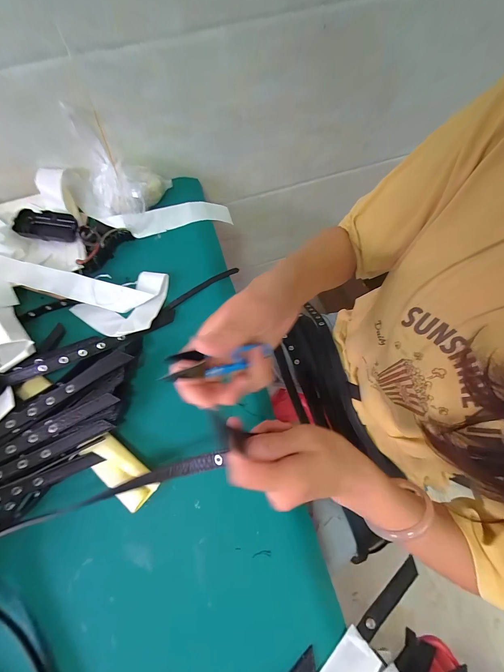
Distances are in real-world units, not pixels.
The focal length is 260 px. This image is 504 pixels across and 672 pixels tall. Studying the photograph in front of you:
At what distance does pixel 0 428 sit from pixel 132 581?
275 millimetres

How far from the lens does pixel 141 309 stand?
0.435 m

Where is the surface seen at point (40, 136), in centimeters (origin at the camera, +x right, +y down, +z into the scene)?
(-36.6, -34.0, 44.3)

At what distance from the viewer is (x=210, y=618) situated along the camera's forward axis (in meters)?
0.301

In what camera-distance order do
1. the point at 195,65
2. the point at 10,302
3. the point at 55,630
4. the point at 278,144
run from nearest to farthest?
the point at 55,630
the point at 10,302
the point at 195,65
the point at 278,144

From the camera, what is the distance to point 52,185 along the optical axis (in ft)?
1.552

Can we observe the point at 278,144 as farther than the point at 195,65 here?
Yes

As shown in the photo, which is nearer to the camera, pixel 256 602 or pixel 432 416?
pixel 432 416

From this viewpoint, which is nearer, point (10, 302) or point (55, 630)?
point (55, 630)

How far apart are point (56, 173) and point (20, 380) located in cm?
37.2

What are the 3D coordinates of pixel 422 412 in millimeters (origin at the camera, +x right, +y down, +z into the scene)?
(169, 78, 258)

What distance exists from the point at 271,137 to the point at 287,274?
572 mm

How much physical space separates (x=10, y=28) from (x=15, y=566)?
29.61 inches

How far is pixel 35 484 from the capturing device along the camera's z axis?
33.0cm

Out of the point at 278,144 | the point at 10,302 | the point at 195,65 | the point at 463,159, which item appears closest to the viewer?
the point at 463,159

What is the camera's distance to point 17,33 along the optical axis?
382 millimetres

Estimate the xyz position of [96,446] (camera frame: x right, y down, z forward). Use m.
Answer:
(-0.222, 0.158, 0.345)

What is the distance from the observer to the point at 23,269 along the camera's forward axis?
0.434m

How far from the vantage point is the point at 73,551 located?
0.314 m

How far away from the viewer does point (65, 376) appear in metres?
0.382

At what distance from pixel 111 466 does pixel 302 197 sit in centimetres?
78.9

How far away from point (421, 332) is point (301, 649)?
1.295ft

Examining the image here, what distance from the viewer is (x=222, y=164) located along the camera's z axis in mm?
630
